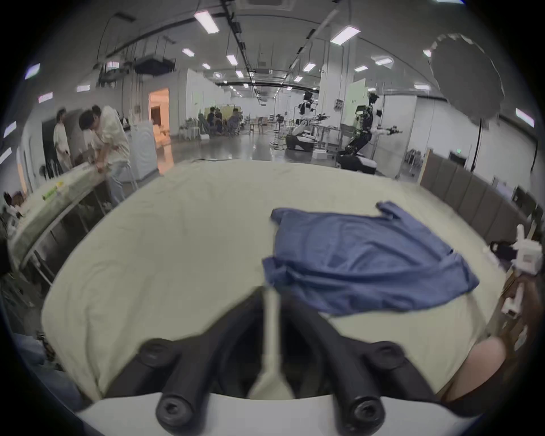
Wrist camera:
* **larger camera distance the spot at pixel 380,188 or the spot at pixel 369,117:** The spot at pixel 369,117.
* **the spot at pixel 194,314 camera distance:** 0.20 m.
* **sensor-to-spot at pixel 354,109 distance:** 3.03 m.
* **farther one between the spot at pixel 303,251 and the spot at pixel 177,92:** The spot at pixel 177,92.
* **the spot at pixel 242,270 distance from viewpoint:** 0.29 m.
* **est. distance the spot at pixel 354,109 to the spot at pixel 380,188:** 3.65 m.
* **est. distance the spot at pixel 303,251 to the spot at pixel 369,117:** 2.79 m.
